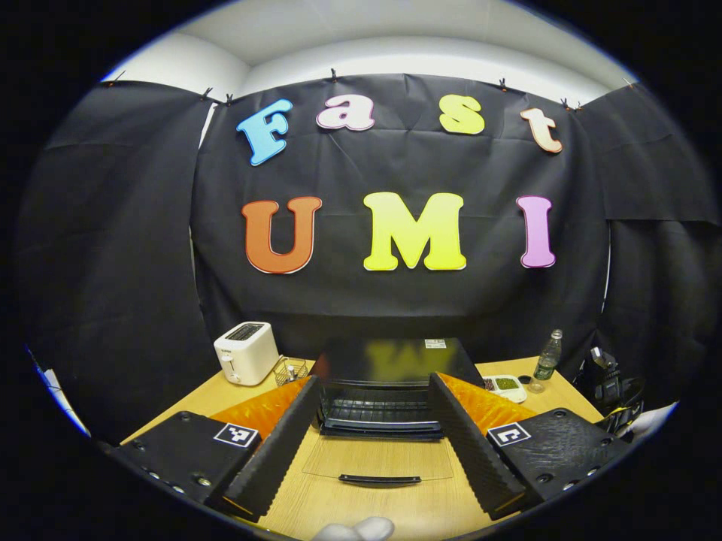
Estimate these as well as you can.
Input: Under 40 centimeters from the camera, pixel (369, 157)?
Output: No.
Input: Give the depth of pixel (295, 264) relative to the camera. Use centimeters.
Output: 75.4 centimeters.
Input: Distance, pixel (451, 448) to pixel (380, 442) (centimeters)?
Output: 14.4 centimeters.
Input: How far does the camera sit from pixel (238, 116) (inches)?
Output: 28.0 inches.
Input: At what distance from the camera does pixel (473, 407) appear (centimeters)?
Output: 8.9 centimeters.
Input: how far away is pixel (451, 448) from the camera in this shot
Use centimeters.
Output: 31.7 centimeters.
